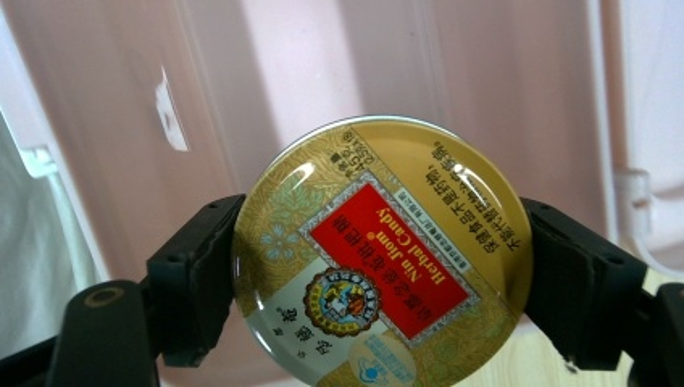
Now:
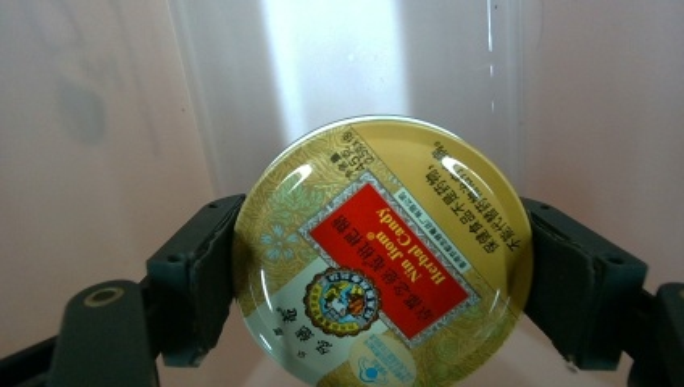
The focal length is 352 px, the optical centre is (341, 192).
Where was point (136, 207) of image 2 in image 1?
[173, 197]
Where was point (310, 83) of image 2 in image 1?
[291, 97]
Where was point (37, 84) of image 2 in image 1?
[100, 115]
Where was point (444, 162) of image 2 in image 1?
moved
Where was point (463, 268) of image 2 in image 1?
moved
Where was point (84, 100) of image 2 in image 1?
[133, 124]
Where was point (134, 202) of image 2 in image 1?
[172, 194]
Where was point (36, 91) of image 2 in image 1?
[99, 120]
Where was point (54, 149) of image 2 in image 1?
[112, 160]
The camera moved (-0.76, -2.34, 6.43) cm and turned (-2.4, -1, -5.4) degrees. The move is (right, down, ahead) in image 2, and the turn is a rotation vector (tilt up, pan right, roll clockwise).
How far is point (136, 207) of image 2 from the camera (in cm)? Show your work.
Match in image 1: (173, 197)
Lens distortion: small
Without the rotation = (173, 197) rotated by (2.4, 1, 5.4) degrees = (181, 167)
Shift in x = 181 − 136 = 45 px
Pixels from centre = 181 − 341 = -160 px
Depth = (focal length × move right − pixels from centre × move ahead) / shift = (352 × (-0.76) − (-160) × 6.43) / 45 = (-267.52 − (-1028.8)) / 45 = 761.28 / 45 = 16.9 cm
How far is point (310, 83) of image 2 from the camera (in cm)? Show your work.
Match in image 1: (291, 97)
Lens distortion: small
Without the rotation = (291, 97) rotated by (2.4, 1, 5.4) degrees = (307, 77)
Shift in y = 77 − 83 = -6 px, too small to triangulate
Depth ≈ 15.0 cm
